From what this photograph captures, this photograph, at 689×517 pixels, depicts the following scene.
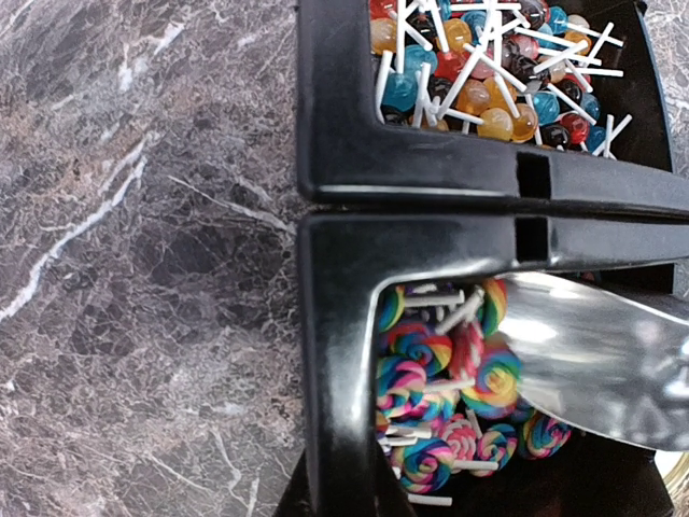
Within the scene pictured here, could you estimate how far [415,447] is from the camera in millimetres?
115

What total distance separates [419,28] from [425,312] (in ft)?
0.340

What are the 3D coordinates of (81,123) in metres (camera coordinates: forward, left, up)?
(0.148, 0.128, 0.069)

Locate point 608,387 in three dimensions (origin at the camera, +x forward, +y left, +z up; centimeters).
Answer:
(9.6, -9.3, -4.3)

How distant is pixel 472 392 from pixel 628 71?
165 millimetres

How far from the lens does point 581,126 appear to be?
13.0 centimetres

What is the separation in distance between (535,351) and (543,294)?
22 mm

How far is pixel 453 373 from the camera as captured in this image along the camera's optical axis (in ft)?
0.375

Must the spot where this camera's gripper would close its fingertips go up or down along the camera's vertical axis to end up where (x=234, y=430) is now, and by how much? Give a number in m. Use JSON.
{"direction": "down", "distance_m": 0.026}

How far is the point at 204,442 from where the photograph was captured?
0.157m

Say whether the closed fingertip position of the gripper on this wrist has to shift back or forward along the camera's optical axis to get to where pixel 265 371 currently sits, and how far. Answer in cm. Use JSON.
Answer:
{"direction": "forward", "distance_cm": 6.2}

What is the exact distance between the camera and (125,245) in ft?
0.496

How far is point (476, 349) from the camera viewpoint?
113 millimetres

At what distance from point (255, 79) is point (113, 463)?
0.212 m

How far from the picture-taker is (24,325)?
153 mm

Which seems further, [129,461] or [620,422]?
[129,461]

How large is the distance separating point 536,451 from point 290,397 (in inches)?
4.48

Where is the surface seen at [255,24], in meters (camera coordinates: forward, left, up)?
(0.146, 0.037, 0.110)

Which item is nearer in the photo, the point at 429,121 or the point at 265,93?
the point at 429,121

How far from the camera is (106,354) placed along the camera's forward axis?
15.4cm

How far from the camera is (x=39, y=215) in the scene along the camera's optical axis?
0.150m

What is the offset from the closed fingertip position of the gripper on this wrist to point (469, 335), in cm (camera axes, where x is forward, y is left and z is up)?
(2.0, -4.1, 3.0)

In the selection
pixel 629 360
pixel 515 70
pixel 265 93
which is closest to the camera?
pixel 629 360

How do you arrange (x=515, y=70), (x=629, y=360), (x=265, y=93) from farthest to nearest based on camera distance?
(x=265, y=93) → (x=515, y=70) → (x=629, y=360)

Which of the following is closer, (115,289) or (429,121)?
(429,121)

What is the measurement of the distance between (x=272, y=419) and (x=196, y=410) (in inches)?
1.45

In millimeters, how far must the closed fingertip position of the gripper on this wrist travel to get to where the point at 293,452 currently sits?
78
